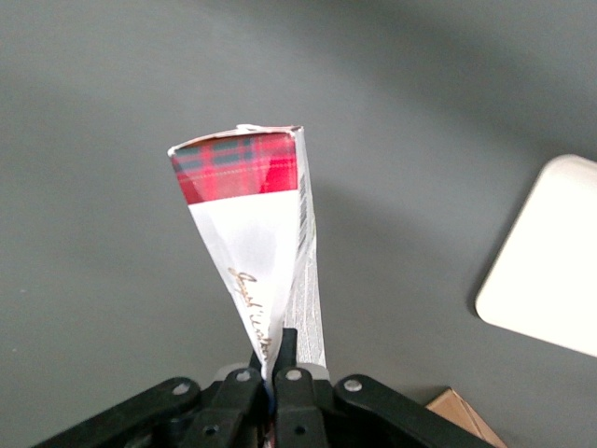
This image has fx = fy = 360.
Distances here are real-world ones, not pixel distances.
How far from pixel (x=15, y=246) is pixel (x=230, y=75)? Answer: 40.9 cm
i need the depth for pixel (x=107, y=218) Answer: 52.1 cm
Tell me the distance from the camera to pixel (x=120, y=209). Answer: 51.7 cm
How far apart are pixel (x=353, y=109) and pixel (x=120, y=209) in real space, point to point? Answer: 35.4 cm
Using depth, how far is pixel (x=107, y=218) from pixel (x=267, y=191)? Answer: 47.8 cm
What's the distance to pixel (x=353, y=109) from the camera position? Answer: 47.7 cm
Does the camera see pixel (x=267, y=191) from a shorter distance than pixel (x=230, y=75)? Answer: Yep
